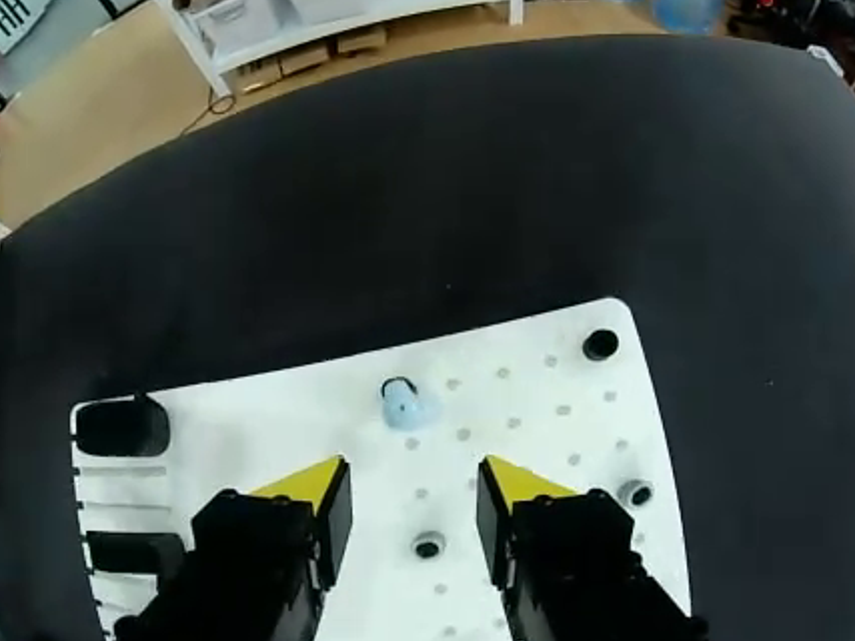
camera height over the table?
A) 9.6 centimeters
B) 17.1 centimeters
B) 17.1 centimeters
